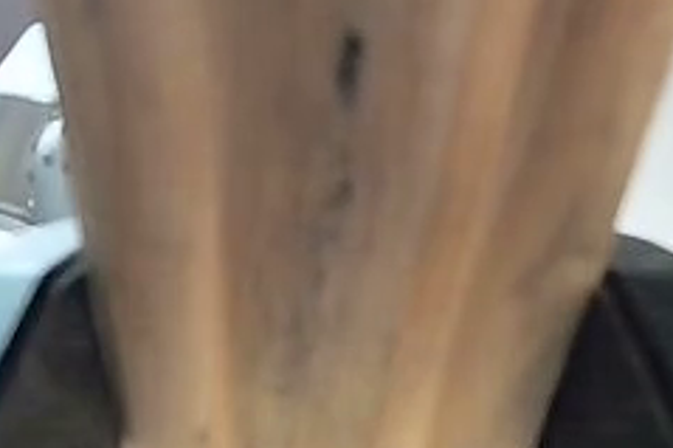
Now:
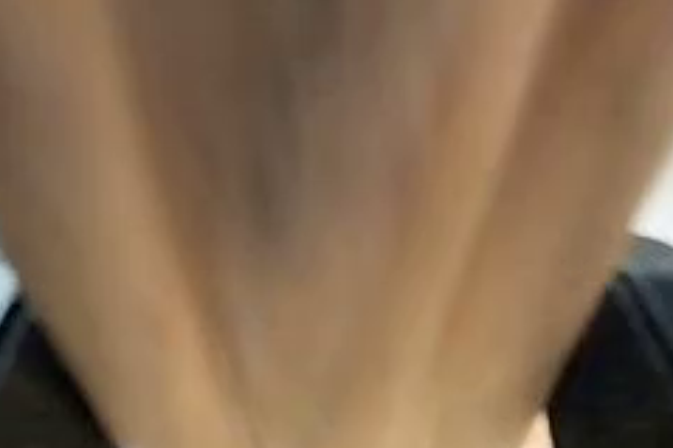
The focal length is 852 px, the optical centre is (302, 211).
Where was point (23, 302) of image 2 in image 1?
on the gripper
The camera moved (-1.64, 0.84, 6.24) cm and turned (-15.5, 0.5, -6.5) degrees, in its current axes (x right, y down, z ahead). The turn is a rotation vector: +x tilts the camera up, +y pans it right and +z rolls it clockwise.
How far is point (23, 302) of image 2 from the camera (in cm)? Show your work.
Same point in image 1: it moves with the camera, so can't triangulate
Depth ≈ 6.6 cm
